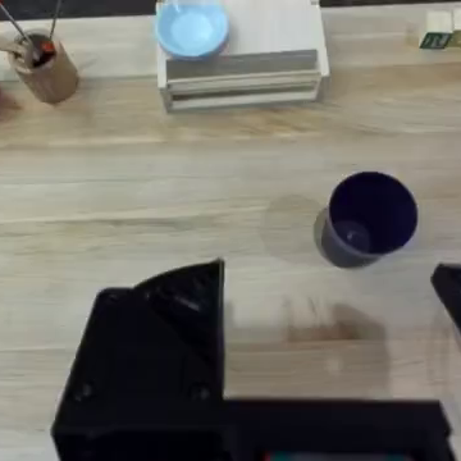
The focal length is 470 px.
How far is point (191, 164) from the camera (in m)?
0.530
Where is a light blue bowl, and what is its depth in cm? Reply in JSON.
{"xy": [192, 26], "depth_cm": 50.3}
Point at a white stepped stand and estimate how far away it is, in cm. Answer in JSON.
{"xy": [242, 64], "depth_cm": 51.7}
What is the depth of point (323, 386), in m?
0.460
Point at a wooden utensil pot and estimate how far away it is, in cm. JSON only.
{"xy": [49, 71], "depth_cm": 50.9}
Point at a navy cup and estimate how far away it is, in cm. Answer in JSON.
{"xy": [370, 220], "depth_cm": 48.1}
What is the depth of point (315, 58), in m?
0.509
